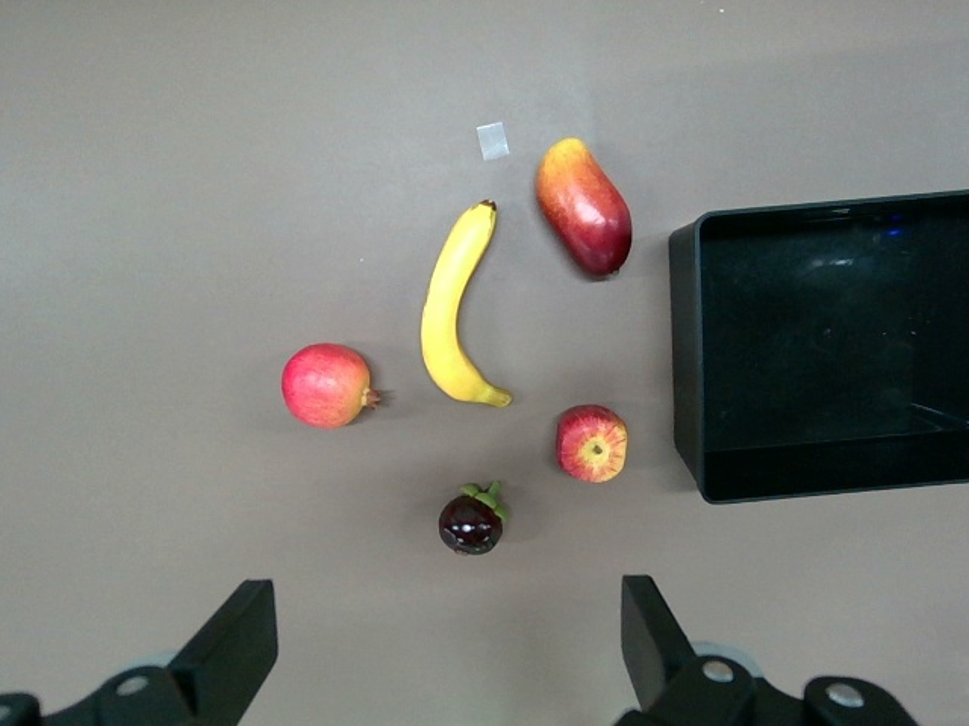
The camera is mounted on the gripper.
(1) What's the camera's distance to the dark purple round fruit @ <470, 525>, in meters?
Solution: 0.544
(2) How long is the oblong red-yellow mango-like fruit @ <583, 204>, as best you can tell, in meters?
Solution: 0.116
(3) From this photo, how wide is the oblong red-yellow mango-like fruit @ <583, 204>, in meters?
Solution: 0.060
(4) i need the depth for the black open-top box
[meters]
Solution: 0.559
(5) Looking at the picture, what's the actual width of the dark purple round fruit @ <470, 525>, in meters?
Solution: 0.057
